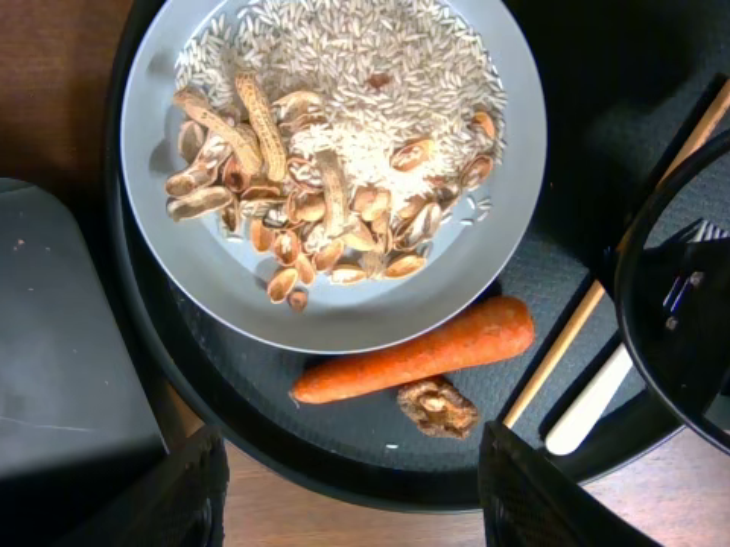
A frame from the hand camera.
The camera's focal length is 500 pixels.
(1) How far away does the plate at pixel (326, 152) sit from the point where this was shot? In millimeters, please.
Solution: About 215 mm.
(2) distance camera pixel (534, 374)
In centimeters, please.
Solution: About 29.3 cm.
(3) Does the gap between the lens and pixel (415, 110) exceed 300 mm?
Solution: No.
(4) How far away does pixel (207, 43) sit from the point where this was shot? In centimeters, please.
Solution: About 19.8 cm.
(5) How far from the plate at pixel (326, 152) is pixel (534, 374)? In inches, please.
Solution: About 7.1 in.
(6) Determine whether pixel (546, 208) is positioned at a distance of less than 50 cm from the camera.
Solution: Yes.
